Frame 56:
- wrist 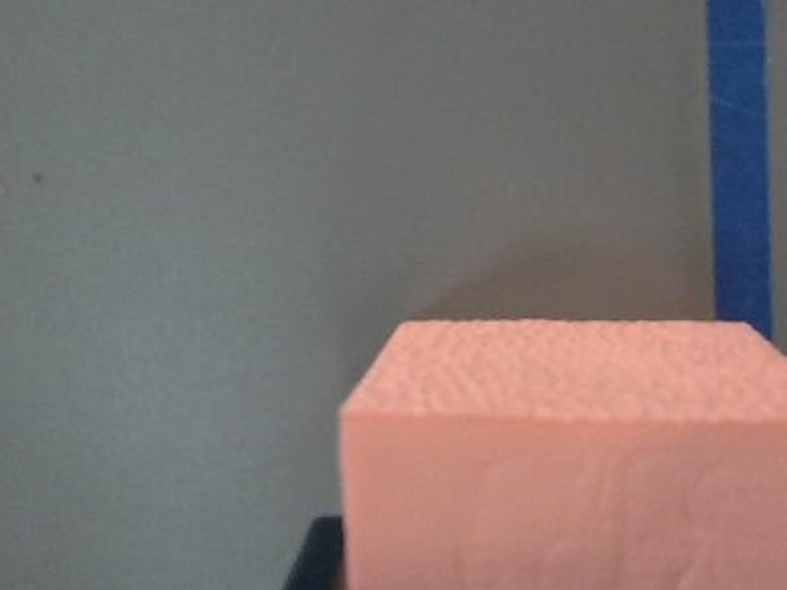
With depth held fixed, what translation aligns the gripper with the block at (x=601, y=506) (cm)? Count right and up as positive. (0.0, 3.0)
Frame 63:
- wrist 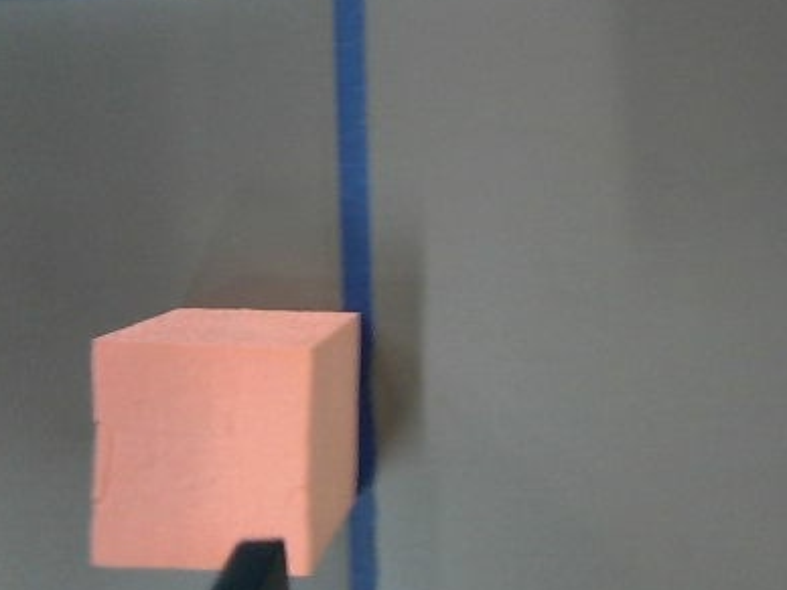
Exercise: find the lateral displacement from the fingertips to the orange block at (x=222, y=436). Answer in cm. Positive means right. -8.6
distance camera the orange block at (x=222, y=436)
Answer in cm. 25.0
